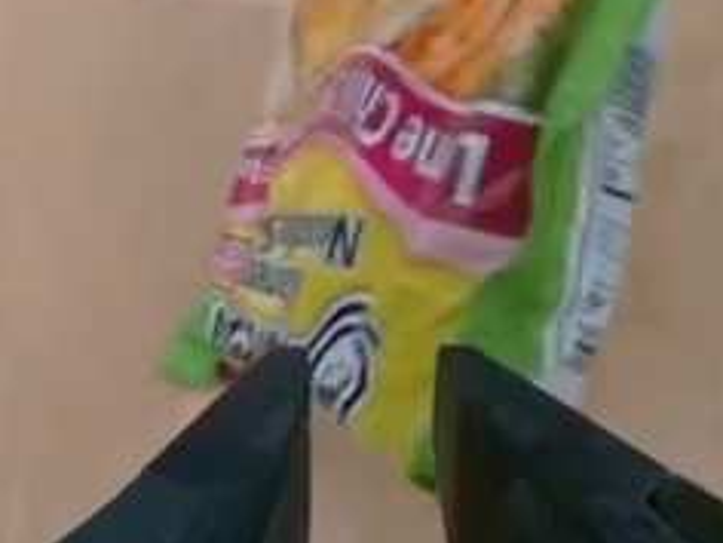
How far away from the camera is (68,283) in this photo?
0.796ft

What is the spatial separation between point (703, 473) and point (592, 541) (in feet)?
0.564

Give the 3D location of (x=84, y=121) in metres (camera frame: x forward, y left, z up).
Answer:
(0.259, 0.074, 0.040)

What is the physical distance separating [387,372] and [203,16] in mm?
171

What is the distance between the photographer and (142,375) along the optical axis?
23.5 cm

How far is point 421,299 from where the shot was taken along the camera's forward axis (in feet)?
0.421

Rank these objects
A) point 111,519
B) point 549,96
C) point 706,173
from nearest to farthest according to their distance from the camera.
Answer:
point 111,519 < point 549,96 < point 706,173

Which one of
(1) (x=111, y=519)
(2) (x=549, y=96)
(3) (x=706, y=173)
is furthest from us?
(3) (x=706, y=173)

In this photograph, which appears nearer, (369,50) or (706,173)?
(369,50)

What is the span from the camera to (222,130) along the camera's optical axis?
0.848ft

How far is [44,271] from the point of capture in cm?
24.4

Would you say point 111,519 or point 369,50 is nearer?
point 111,519

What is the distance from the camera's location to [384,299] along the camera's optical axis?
131 mm

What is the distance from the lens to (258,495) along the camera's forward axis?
7.0 cm

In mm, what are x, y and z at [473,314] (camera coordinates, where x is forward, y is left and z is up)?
(126, -14, -5)

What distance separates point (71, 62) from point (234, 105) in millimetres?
48

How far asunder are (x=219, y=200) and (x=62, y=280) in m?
0.044

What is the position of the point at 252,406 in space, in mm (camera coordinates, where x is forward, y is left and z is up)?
(88, 10, -12)

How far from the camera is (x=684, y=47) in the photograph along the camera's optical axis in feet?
0.879

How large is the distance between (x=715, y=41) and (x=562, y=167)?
167 millimetres

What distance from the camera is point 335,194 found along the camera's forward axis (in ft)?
0.456

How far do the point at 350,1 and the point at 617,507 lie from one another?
101 millimetres
